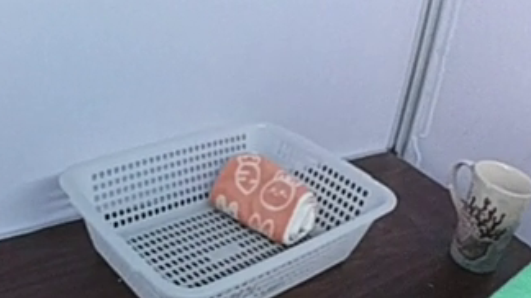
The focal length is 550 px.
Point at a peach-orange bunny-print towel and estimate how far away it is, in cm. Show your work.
Location: (253, 190)
Edges: (223, 172), (313, 226)
Apparent size = √((313 − 223)² + (226 − 172)²) = 105 px
Physical size ≈ 14.3 cm
Depth = focal length × physical size / apparent size = 550 × 14.3 / 105 = 74.9 cm
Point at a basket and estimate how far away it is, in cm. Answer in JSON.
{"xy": [195, 266], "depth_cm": 66.8}
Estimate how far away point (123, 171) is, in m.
0.683
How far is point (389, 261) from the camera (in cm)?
72.9
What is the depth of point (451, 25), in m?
0.910
